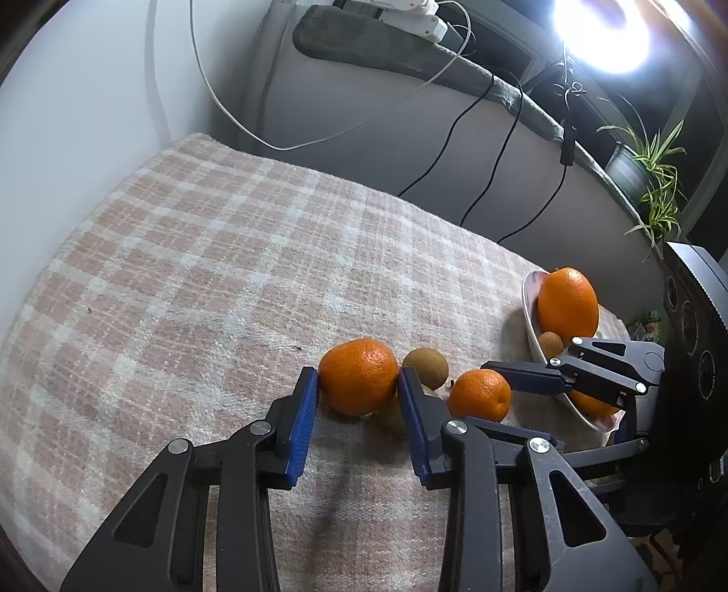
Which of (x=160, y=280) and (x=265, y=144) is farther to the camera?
(x=265, y=144)

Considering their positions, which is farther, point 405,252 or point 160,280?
point 405,252

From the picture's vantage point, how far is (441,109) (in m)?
0.315

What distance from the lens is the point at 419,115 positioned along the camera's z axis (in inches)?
12.95

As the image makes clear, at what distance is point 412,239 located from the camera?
0.246m

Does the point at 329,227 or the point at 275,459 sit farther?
the point at 329,227

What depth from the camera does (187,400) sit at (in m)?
0.104

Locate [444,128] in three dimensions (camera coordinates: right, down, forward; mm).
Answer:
(125, -253, 337)

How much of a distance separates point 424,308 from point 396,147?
292 mm

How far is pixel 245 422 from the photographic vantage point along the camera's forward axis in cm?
11.0

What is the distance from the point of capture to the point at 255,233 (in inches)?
7.23

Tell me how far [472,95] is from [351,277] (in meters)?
0.334

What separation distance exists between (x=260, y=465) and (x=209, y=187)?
0.215 m

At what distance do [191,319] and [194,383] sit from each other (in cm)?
3.6

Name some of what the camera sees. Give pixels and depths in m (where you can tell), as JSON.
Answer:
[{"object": "mandarin", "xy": [357, 376], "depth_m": 0.114}, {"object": "potted plant", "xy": [651, 182]}, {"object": "checked cloth", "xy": [205, 273], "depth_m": 0.149}]

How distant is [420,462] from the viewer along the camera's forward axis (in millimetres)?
72

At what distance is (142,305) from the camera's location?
0.120 m

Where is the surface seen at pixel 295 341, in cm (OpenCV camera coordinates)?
(-3.4, 2.1, 14.6)
